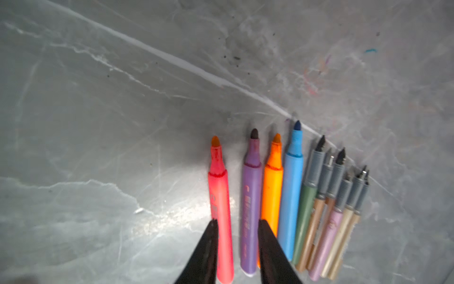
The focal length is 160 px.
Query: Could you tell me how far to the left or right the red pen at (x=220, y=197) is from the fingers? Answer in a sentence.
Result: The left-right offset of the red pen at (x=220, y=197) with respect to the end effector is 0.4 inches left.
